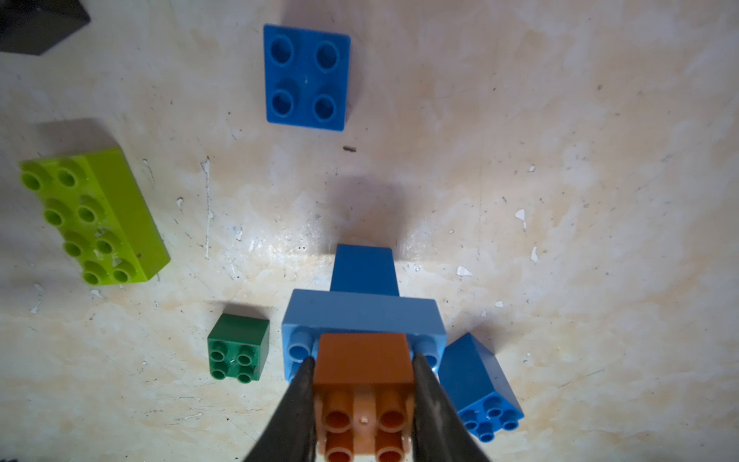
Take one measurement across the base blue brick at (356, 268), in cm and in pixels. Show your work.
True size ~ 3.2 cm
Edges: (333, 267), (395, 272)
Size in pixels = sqrt((395 - 333)**2 + (272 - 267)**2) = 62 px
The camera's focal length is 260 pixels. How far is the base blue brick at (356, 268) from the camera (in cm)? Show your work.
Depth = focal length * true size / size in pixels = 260 * 3.2 / 62 = 13.4 cm
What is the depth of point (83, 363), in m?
0.194
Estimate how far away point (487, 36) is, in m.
0.109
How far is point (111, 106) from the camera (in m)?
0.121
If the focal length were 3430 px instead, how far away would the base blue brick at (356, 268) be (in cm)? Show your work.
Depth = focal length * true size / size in pixels = 3430 * 3.2 / 62 = 177.0 cm
